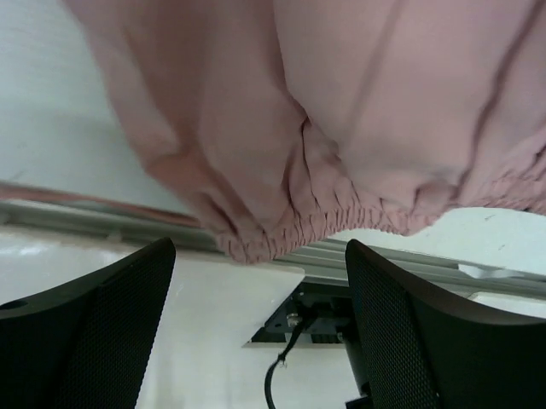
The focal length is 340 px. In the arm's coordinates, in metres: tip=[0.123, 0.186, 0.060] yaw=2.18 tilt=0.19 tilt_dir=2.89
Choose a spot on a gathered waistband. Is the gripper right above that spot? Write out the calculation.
Gathered waistband: at (324, 223)
Where the gripper would land: (251, 193)
Error right in the picture ≈ 0.043 m
Error up in the picture ≈ -0.031 m
Picture right, in the arm's axes = (cos(yaw), sin(yaw)) = (cos(2.18), sin(2.18)) = (-0.572, 0.820)
Picture up, in the arm's axes = (-sin(yaw), cos(yaw)) = (-0.820, -0.572)
Move = error right × picture right + error up × picture up = 0.043 × (-0.572, 0.820) + (-0.031) × (-0.820, -0.572) = (0.001, 0.053) m
Target = tip + move = (0.123, 0.186) + (0.001, 0.053) = (0.124, 0.239) m
Distance to move = √(0.001² + 0.053²) = 0.053 m
Lined up (within 0.02 m)? 0.053 ≥ 0.02, so no
